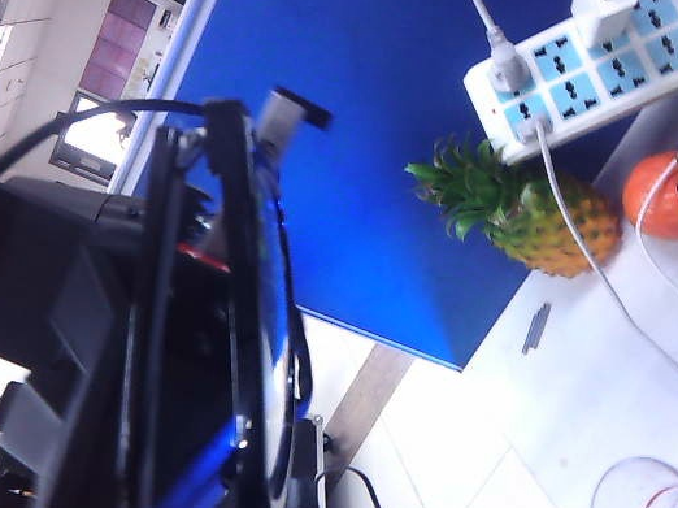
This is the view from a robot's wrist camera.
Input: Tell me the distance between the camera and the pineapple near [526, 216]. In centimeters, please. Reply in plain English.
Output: That's 57.1 cm.
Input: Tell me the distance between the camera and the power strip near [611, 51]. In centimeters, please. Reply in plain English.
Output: That's 53.8 cm.
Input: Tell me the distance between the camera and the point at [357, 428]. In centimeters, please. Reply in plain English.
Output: That's 257.2 cm.
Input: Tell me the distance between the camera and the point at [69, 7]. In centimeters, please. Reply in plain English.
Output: That's 466.0 cm.
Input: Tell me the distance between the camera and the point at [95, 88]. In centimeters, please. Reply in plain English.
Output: That's 484.8 cm.
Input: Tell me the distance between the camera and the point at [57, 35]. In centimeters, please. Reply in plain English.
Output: That's 471.1 cm.
